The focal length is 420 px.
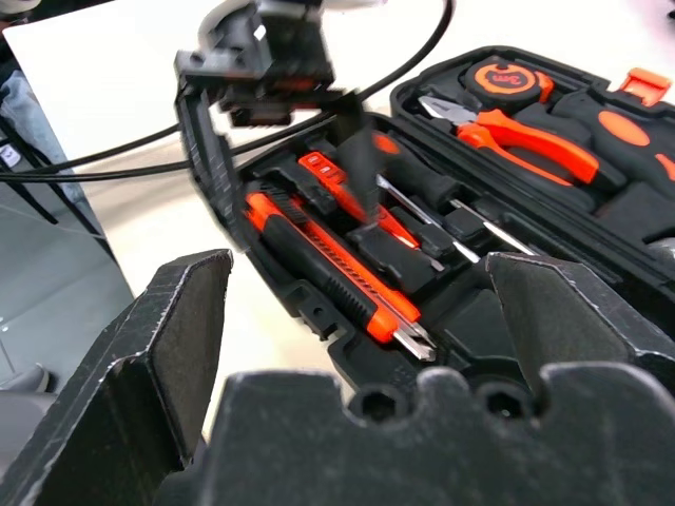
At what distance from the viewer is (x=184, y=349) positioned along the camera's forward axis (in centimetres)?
6.9

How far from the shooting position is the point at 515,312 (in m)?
0.091

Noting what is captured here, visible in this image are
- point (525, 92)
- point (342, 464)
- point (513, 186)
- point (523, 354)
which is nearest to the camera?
point (342, 464)

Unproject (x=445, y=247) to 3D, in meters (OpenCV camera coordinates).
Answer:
(0.060, -0.001, 0.225)

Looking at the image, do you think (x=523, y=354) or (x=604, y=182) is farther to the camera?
(x=604, y=182)

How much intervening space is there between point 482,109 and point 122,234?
0.266 m

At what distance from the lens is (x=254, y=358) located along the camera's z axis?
0.699 ft

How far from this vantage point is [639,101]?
0.282 meters

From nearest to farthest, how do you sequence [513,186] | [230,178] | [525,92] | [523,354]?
[523,354], [230,178], [513,186], [525,92]

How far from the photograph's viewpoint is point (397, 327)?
19.8 centimetres

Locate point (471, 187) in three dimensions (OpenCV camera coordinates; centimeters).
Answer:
(8.3, -3.8, 25.4)

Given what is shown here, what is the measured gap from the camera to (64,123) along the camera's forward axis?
366 millimetres

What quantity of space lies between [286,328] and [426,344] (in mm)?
74

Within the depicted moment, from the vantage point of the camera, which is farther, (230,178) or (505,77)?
(505,77)

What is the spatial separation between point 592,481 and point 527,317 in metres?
0.047

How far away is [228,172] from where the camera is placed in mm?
197

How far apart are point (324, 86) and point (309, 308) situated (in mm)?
115

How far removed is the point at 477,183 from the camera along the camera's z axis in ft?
0.828

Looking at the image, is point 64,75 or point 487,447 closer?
point 487,447

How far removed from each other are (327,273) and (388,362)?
0.054m

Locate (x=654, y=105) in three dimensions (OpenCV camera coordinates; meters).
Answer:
(0.213, -0.096, 0.279)

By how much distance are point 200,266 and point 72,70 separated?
0.469m

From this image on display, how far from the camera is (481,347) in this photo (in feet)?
0.625
